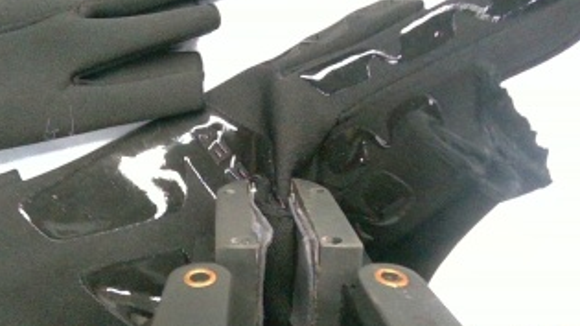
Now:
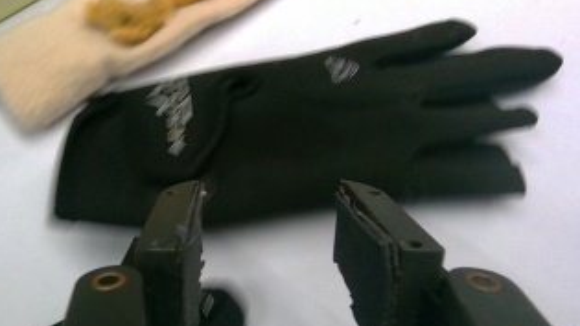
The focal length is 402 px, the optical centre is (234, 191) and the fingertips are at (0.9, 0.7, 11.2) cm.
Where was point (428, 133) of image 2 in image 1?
[84, 51]
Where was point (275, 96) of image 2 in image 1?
out of view
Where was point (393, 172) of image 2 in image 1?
[38, 106]
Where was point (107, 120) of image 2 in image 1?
out of view
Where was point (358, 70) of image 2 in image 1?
out of view
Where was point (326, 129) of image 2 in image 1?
out of view
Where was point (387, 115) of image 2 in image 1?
[38, 32]
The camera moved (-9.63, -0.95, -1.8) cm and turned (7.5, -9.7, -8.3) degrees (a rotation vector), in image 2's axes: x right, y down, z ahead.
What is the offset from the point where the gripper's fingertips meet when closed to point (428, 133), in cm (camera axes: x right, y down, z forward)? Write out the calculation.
Same point in image 1: (84, 51)
Lens distortion: small
With the camera's turn undone = (84, 51) rotated by (-7.5, 9.7, 8.3) degrees = (178, 99)
Shift in x = 178 − 428 = -250 px
Pixels from centre = 178 − 234 = -56 px
Depth = (focal length × move right − pixels from centre × move ahead) / shift = (402 × (-9.63) − (-56) × (-1.8)) / (-250) = (-3871.26 − 100.8) / (-250) = -3972.06 / (-250) = 15.9 cm
Right of the camera = (x − centre x) × depth / focal length = (428 − 234) × 15.9 / 402 = 7.7 cm
Down from the camera = (y − centre y) × depth / focal length = (133 − 191) × 15.9 / 402 = -2.3 cm
Offset = (right, down, depth) − fingertips = (7.7, -2.3, 15.9) − (0.9, 0.7, 11.2) = (6.8, -3.0, 4.7) cm
Between the fingers? no
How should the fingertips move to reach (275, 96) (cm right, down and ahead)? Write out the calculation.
Same point in image 1: out of view, so can't triangulate
Depth ≈ 16.6 cm
Right of the camera = (x − centre x) × depth / focal length = (275 − 234) × 16.6 / 402 = 1.7 cm
Down from the camera = (y − centre y) × depth / focal length = (96 − 191) × 16.6 / 402 = -3.9 cm
Offset = (right, down, depth) − fingertips = (1.7, -3.9, 16.6) − (0.9, 0.7, 11.2) = (0.8, -4.6, 5.4) cm
Between the fingers? no
